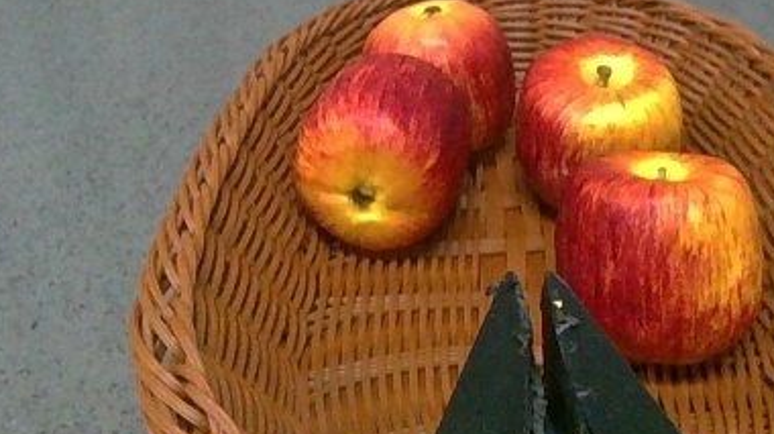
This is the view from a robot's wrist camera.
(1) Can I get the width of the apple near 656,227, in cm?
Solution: Close to 6.3 cm.
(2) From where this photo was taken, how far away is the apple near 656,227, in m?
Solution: I'd estimate 0.240 m.
